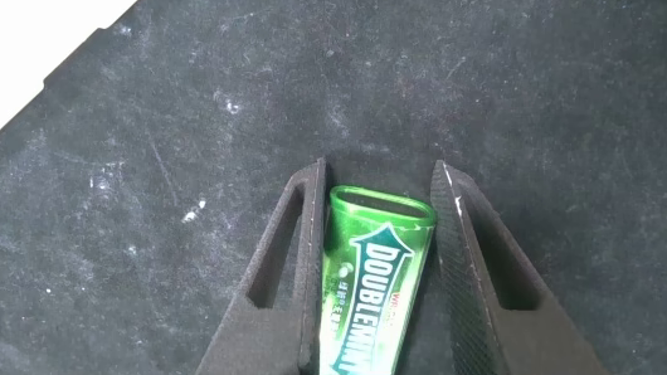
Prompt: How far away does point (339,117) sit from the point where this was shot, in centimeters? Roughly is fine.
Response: Maybe 11 cm.

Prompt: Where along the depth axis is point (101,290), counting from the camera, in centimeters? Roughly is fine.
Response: That's 13 cm.

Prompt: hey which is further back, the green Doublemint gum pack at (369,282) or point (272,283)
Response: The farther one is the green Doublemint gum pack at (369,282).

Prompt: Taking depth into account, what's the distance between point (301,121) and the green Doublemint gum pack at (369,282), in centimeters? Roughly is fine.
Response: I get 5 cm.

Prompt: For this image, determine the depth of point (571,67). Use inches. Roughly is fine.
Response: Roughly 4 in from the viewpoint.

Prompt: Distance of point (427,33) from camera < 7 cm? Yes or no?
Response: no

